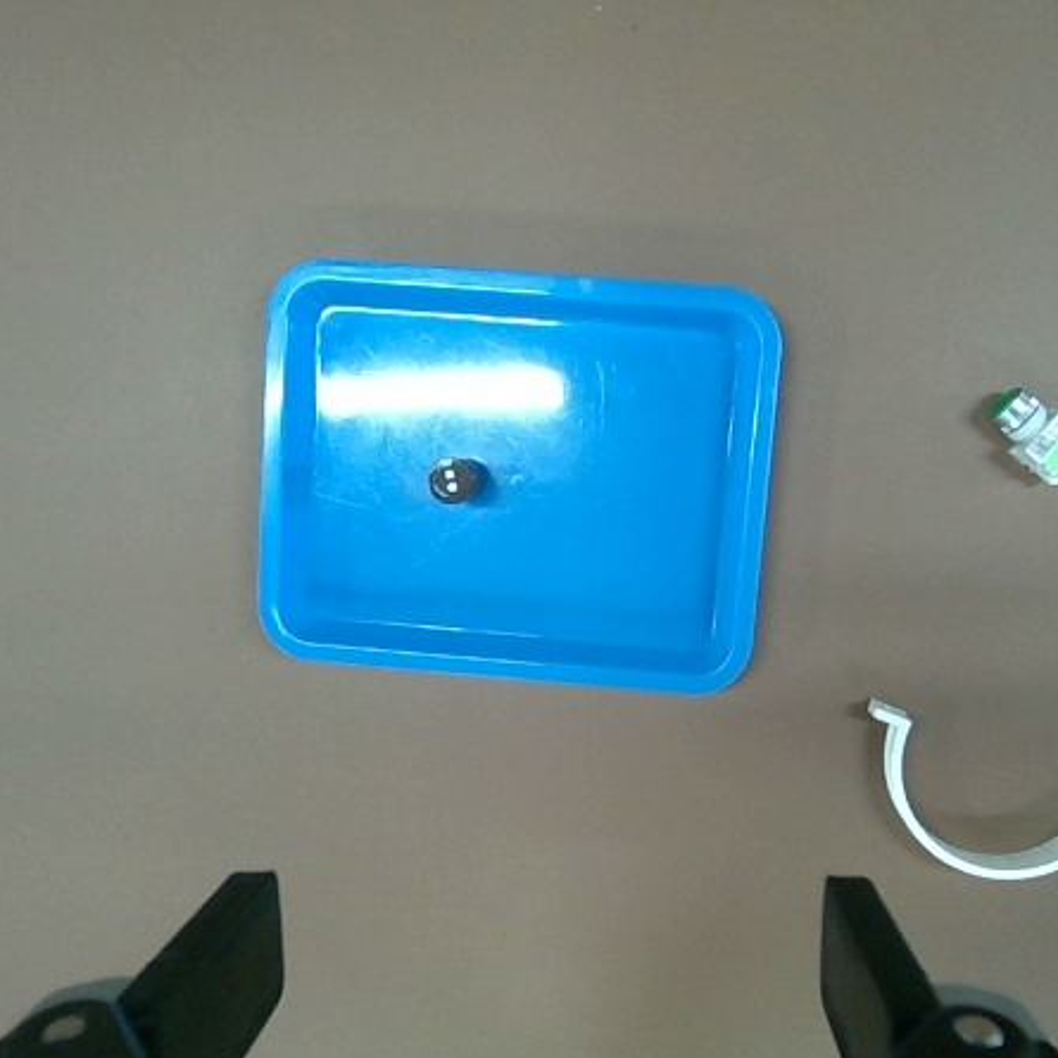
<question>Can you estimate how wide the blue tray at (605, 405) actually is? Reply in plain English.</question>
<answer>Edge to edge, the blue tray at (605, 405) spans 33 cm.</answer>
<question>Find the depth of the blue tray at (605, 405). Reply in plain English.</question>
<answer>Along the camera's viewing axis, the blue tray at (605, 405) is 62 cm out.</answer>
